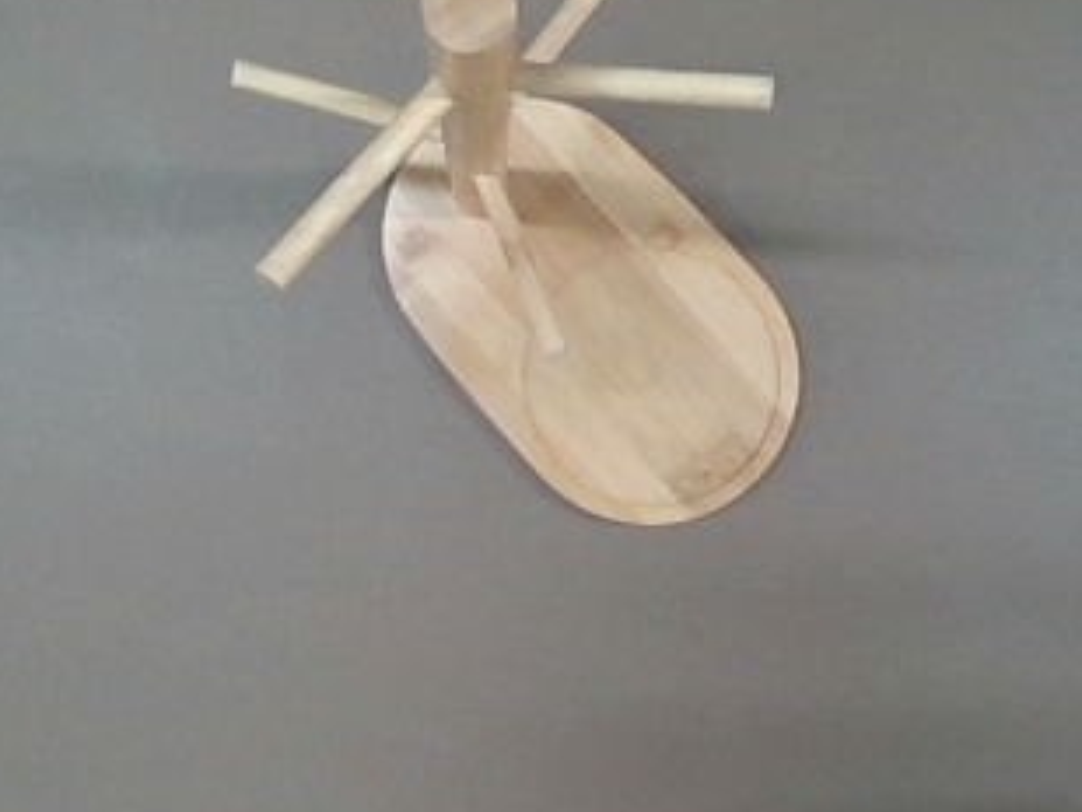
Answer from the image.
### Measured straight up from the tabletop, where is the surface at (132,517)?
0 mm.

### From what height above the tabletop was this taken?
635 mm.

